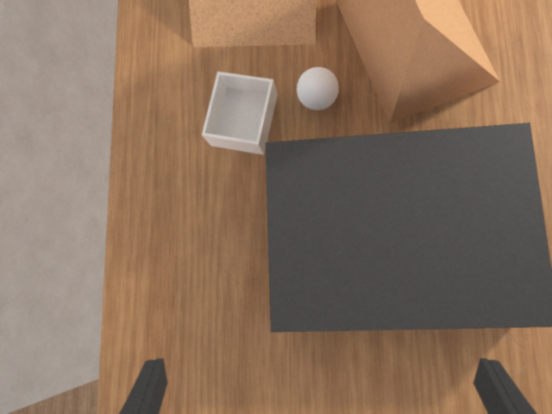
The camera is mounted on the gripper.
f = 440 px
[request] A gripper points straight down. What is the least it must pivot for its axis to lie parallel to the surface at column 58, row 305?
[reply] 0 degrees
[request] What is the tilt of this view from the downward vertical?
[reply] 13 degrees
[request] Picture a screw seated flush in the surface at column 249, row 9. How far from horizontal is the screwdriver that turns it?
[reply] 58 degrees
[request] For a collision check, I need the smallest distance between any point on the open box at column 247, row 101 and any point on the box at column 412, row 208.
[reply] 0.02 metres
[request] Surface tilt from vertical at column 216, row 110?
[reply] 1 degree
